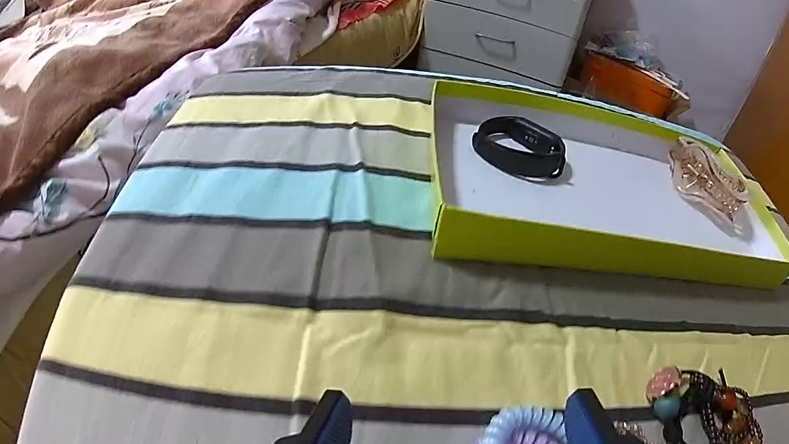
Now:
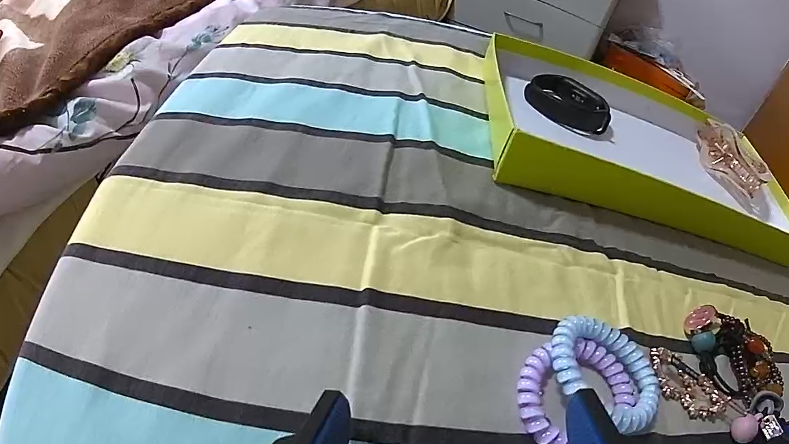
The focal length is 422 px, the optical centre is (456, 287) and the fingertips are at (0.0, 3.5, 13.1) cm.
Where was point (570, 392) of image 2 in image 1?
out of view
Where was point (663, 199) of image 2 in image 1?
[621, 251]
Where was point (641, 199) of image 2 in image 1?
[597, 253]
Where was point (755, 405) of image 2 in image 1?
out of view
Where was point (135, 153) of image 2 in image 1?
[89, 260]
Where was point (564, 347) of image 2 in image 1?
out of view
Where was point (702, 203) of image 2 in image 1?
[666, 249]
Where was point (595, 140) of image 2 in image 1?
[550, 185]
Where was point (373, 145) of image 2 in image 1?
[307, 233]
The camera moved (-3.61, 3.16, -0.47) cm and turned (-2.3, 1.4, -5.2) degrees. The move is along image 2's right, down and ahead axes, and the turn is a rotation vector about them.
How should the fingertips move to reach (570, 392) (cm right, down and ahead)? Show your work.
In image 1: out of view, so can't triangulate
Depth ≈ 14.6 cm
Right of the camera ≈ 4.1 cm
Down from the camera ≈ 3.8 cm
From the fingertips = (right, down, depth) − fingertips = (4.1, 3.8, 14.6) − (0.0, 3.5, 13.1) = (4.1, 0.3, 1.5) cm
Between the fingers? maybe
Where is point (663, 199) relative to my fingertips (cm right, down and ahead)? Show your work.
In image 1: (621, 251)
Lens distortion: too large to triangulate
Depth ≈ 22.5 cm
Right of the camera ≈ 12.3 cm
Down from the camera ≈ -5.2 cm
From the fingertips = (right, down, depth) − fingertips = (12.3, -5.2, 22.5) − (0.0, 3.5, 13.1) = (12.3, -8.7, 9.4) cm
Between the fingers? no
